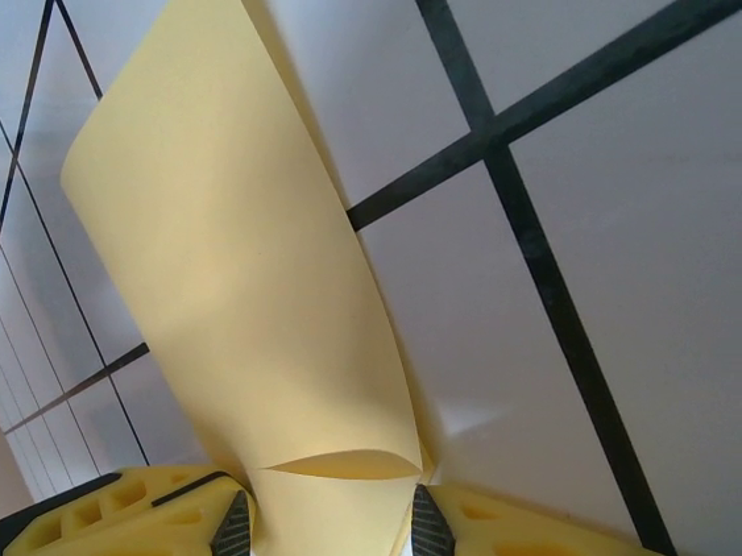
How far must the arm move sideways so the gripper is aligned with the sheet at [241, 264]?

Left 20 mm

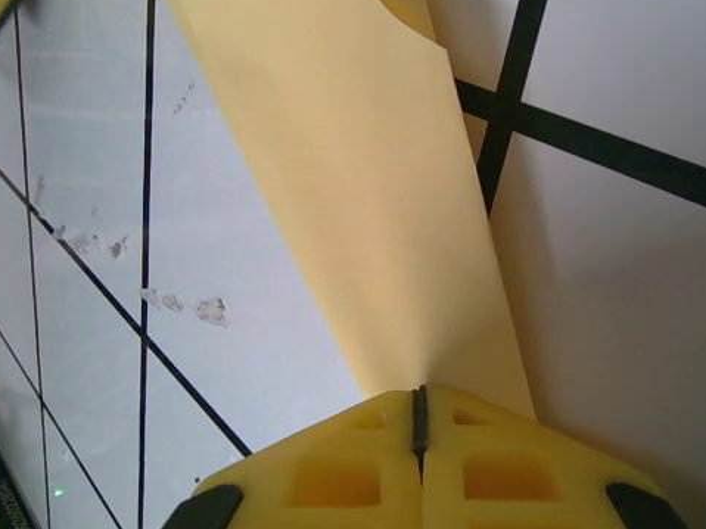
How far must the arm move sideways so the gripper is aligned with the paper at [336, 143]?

Left 14 mm

